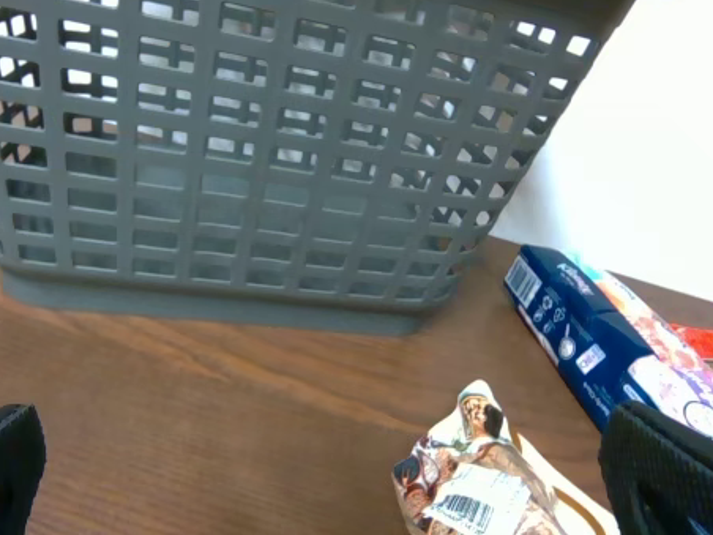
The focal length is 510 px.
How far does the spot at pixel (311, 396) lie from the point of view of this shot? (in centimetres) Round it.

34 centimetres

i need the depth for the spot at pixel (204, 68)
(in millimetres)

245 millimetres

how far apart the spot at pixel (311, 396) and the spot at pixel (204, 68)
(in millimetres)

209 millimetres

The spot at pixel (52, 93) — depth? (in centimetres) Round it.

24 centimetres

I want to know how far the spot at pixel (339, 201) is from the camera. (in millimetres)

308 millimetres

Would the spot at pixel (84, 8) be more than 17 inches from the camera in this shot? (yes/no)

no

